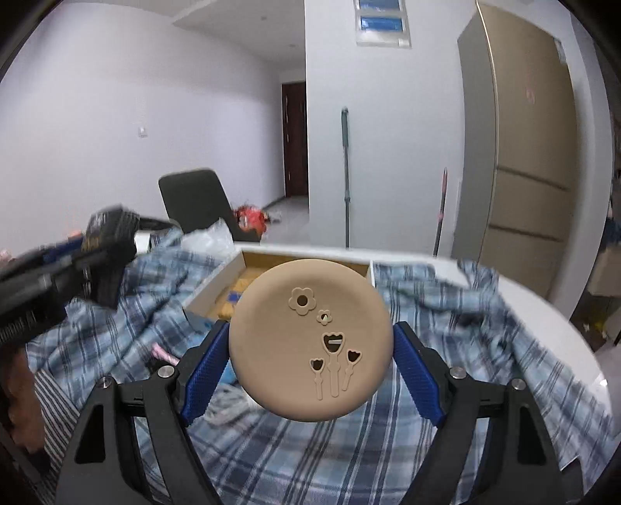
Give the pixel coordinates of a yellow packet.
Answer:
(229,299)

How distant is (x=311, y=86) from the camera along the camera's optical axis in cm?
117.8

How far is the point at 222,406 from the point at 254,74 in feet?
12.394

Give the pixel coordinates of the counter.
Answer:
[543, 307]

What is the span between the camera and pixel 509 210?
730mm

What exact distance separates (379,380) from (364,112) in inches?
56.60

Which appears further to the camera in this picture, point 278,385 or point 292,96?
point 292,96

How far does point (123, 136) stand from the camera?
1.183m

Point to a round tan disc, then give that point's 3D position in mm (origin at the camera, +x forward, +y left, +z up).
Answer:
(309, 352), at (104, 0, -42)

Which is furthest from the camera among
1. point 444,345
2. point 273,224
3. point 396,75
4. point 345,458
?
point 273,224

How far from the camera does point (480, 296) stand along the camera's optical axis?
0.278 metres

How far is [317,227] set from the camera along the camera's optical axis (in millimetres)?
1557

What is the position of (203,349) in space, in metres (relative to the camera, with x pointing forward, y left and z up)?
(0.087, 0.043, -0.037)

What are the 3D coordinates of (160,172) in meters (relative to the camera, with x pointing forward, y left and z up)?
(1.653, 1.273, 0.745)

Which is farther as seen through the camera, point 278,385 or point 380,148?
point 380,148

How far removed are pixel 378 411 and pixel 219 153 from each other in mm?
2808

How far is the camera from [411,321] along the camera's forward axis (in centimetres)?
31.8

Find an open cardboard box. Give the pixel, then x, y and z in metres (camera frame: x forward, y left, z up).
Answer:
(233, 268), at (0.412, 0.135, -0.016)

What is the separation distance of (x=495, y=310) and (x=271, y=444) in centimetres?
31.4

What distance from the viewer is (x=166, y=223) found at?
0.581m

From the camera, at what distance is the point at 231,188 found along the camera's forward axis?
276.3 centimetres
